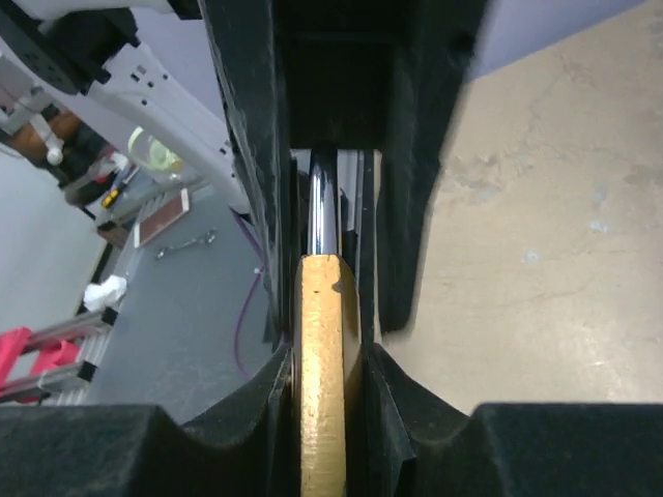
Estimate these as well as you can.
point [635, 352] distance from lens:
35.7cm
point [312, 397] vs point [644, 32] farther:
point [644, 32]
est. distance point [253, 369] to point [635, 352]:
41.4cm
